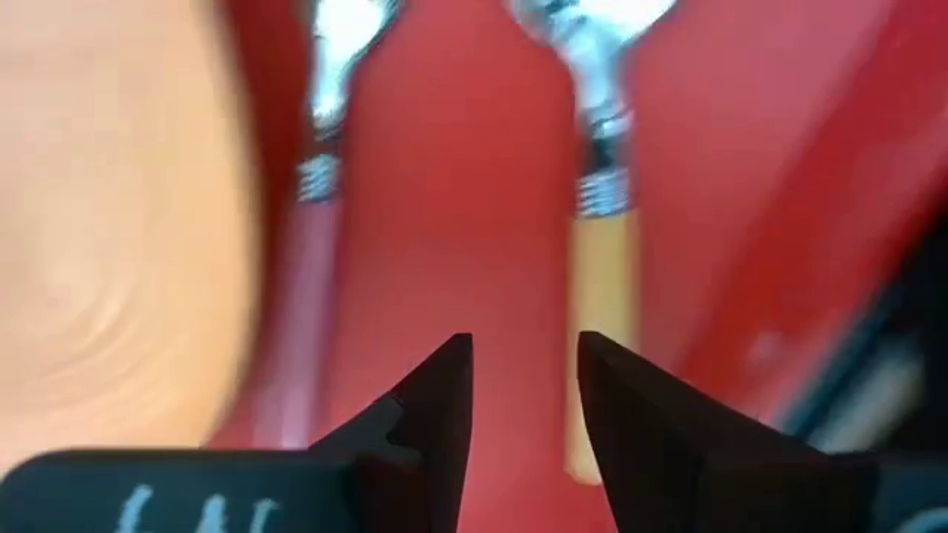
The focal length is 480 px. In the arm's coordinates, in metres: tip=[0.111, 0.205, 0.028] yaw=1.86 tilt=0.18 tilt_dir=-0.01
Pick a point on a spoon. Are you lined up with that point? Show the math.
Spoon: pixel (602, 274)
Going straight down, the gripper lands at: (522, 289)
Gap right in the image ≈ 0.019 m
Gap up in the image ≈ 0.009 m
Image right, in the arm's axes = (cos(yaw), sin(yaw)) = (cos(1.86), sin(1.86)) = (-0.285, 0.958)
Image up, in the arm's axes = (-sin(yaw), cos(yaw)) = (-0.958, -0.285)
Move = gap right × image right + gap up × image up = 0.019 × (-0.285, 0.958) + 0.009 × (-0.958, -0.285) = (-0.014, 0.016) m
Goal = tip + move = (0.111, 0.205) + (-0.014, 0.016) = (0.097, 0.221) m
Length of the move = √((-0.014)² + 0.016²) = 0.021 m
Lined up (within 0.02 m)? 0.021 ≥ 0.02, so no
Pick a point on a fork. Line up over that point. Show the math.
Fork: pixel (302, 282)
Going straight down, the gripper lands at: (522, 289)
Gap right in the image ≈ -0.060 m
Gap up in the image ≈ 0.003 m
Image right, in the arm's axes = (cos(yaw), sin(yaw)) = (cos(1.86), sin(1.86)) = (-0.285, 0.958)
Image up, in the arm's axes = (-sin(yaw), cos(yaw)) = (-0.958, -0.285)
Move = gap right × image right + gap up × image up = -0.060 × (-0.285, 0.958) + 0.003 × (-0.958, -0.285) = (0.014, -0.058) m
Goal = tip + move = (0.111, 0.205) + (0.014, -0.058) = (0.125, 0.147) m
Length of the move = √(0.014² + (-0.058)²) = 0.060 m
Lined up before the move (within 0.02 m)? 0.060 ≥ 0.02, so no
